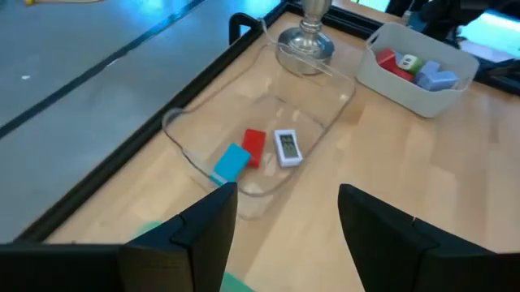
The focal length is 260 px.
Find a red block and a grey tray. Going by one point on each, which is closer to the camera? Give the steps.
Red block: pixel (253, 146), depth: about 41.9 cm
Grey tray: pixel (390, 85), depth: about 52.0 cm
Comparison: 41.9 < 52.0
Closer: red block
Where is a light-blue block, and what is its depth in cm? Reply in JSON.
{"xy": [231, 162], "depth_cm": 39.0}
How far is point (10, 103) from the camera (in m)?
1.498
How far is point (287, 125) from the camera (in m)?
0.479
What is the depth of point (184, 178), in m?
0.400
